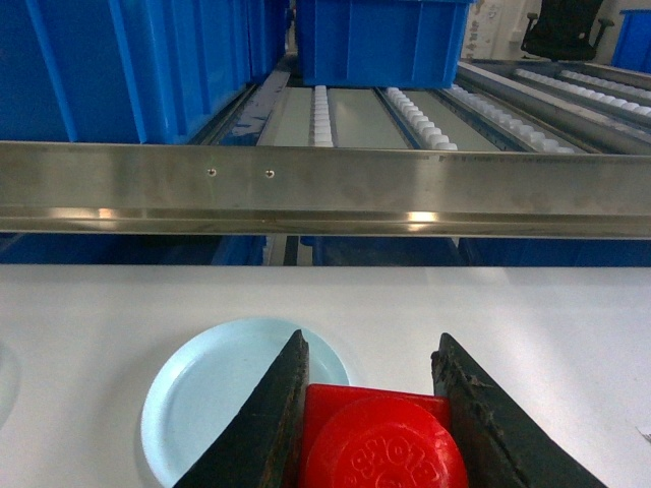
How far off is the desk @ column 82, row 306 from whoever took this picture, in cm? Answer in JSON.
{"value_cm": 45.5}

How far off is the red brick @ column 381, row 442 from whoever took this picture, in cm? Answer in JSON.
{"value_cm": 6.8}

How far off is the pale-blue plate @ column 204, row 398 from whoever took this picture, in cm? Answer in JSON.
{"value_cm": 37.1}

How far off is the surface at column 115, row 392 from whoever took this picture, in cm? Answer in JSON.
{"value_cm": 37.5}

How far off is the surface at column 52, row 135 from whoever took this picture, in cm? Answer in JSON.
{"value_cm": 37.0}

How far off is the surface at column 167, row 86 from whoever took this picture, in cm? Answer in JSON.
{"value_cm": 37.0}

